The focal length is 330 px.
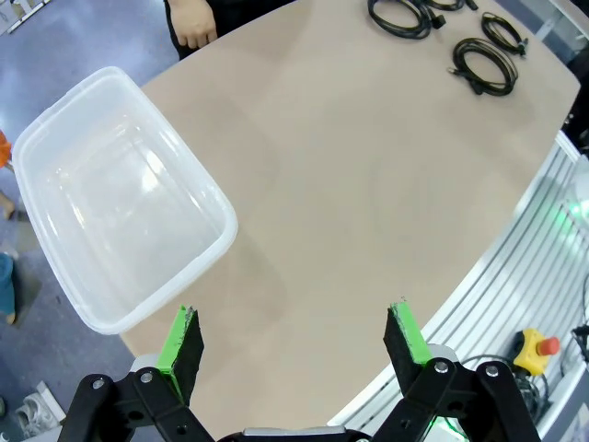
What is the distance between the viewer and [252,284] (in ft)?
1.43

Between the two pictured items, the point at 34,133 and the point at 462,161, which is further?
the point at 462,161

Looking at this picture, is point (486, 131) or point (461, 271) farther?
point (486, 131)

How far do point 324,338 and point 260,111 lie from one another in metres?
0.35

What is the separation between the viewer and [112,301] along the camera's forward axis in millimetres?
391

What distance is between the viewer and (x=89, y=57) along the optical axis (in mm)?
1647

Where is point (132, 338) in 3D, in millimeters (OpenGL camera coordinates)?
(-221, -152, -400)

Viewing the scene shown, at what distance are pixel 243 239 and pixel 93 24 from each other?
236.4cm

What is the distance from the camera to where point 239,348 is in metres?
0.41

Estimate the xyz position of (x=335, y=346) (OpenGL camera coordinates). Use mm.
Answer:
(54, -158, -419)

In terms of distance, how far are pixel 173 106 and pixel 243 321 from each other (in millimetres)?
363

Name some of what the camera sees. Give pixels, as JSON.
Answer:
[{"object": "clear bin", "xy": [225, 222]}]

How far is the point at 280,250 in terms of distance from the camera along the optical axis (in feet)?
1.48

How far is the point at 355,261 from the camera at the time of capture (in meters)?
0.45

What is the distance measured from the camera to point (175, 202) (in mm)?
458

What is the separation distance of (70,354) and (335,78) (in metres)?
1.50

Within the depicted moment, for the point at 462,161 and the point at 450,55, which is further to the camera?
the point at 450,55

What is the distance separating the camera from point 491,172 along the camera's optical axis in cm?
51.1
